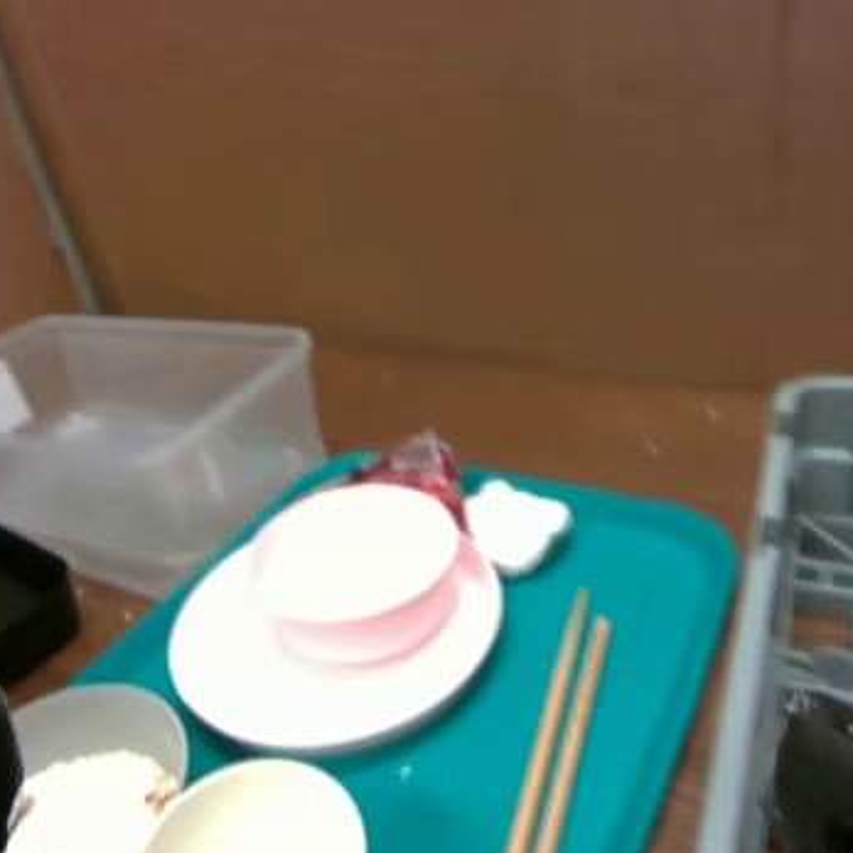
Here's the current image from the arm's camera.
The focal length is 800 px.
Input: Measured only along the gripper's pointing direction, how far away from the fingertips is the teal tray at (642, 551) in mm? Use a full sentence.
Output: Along where the gripper points, the separation between its tips and the teal tray at (642, 551) is 336 millimetres.
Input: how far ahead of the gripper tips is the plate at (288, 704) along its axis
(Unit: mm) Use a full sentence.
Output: Ignoring sideways offset, the plate at (288, 704) is ahead of the fingertips along the tool axis by 248 millimetres.
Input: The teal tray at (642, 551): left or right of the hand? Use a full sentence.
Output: To line up with the teal tray at (642, 551), the gripper must shift right.
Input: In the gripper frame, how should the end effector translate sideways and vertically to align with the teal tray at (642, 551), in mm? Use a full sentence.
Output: To line the gripper up with the teal tray at (642, 551) in its own frame, it should move 147 millimetres to the right and 188 millimetres down.
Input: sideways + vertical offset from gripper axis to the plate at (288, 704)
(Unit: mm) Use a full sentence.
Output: Aligning the claw with the plate at (288, 704) in the gripper frame takes 56 millimetres to the left and 226 millimetres down.
